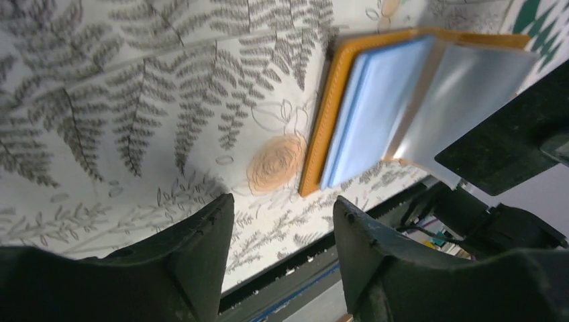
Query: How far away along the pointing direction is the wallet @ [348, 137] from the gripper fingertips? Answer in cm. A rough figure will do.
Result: It's 4 centimetres.
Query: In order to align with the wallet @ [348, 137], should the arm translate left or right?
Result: Hmm, right.
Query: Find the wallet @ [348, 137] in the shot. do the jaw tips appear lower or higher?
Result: In the shot, the jaw tips appear lower than the wallet @ [348, 137].
